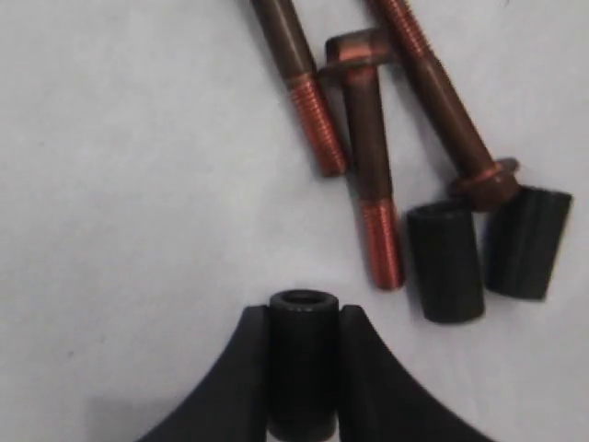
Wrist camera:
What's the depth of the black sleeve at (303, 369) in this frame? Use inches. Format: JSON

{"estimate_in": 4.1}

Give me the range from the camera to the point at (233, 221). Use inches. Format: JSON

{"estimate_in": 5.5}

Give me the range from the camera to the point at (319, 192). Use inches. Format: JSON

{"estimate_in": 5.6}

